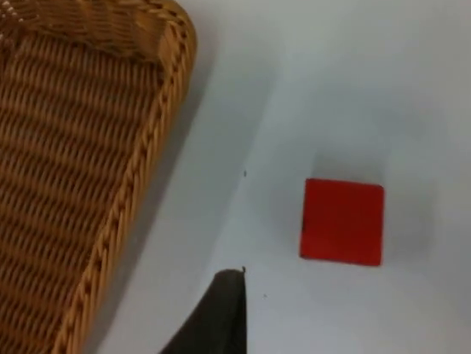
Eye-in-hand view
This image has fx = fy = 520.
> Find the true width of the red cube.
1.9 inches
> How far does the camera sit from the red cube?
12.2 inches
